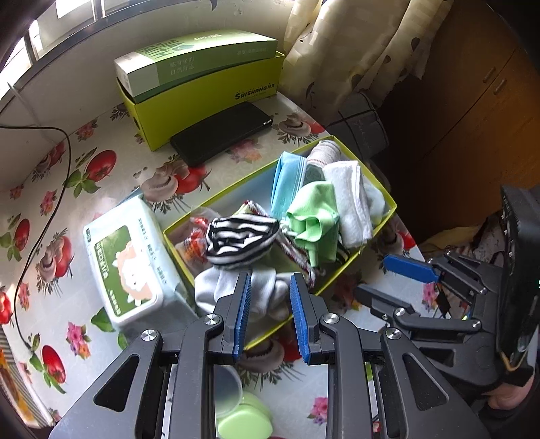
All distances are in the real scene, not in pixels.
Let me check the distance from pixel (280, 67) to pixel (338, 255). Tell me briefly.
~34.4 cm
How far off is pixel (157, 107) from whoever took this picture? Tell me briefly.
Maybe 21.9 cm.
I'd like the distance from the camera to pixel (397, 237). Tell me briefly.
The camera is 28.9 cm from pixel (397, 237).
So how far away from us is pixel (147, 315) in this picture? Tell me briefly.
Close to 14.9 cm.
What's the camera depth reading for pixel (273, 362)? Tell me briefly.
It's roughly 20.5 cm from the lens.
